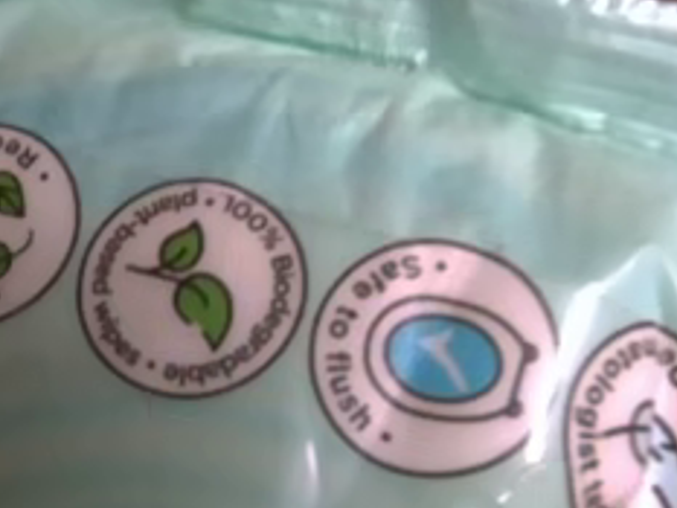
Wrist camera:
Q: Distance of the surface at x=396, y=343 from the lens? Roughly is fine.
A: 7 cm.
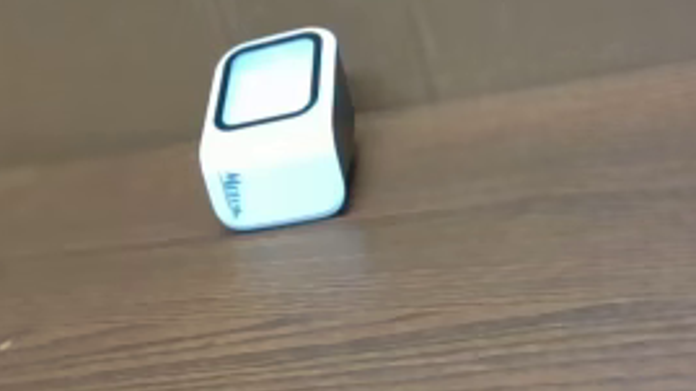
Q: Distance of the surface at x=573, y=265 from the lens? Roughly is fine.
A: 43 cm.
